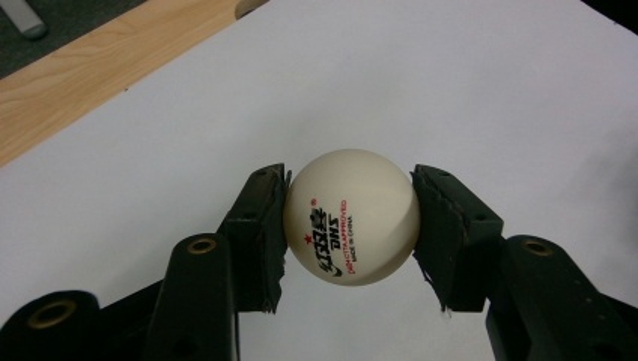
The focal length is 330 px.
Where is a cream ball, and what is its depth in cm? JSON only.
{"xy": [354, 218], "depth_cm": 8.1}
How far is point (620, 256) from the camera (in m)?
0.242
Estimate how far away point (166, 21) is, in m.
0.320
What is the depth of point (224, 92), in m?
0.271
